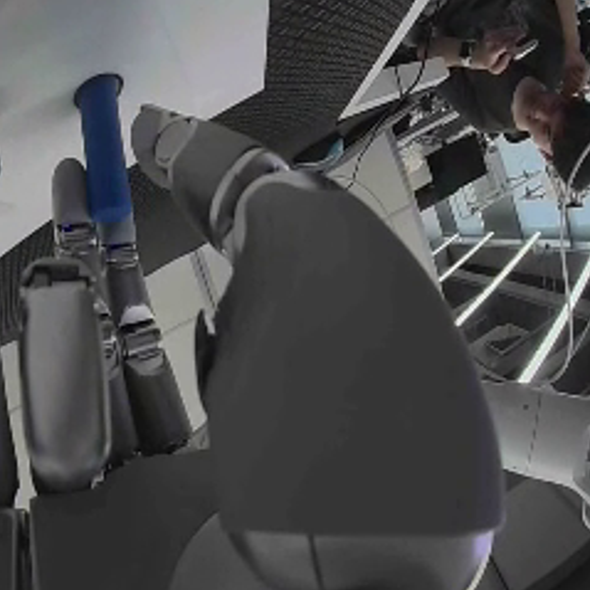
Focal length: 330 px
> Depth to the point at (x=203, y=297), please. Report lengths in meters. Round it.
~1.5 meters.
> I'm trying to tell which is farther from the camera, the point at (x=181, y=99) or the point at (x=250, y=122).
The point at (x=250, y=122).
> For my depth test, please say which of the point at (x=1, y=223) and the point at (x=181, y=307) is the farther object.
The point at (x=181, y=307).
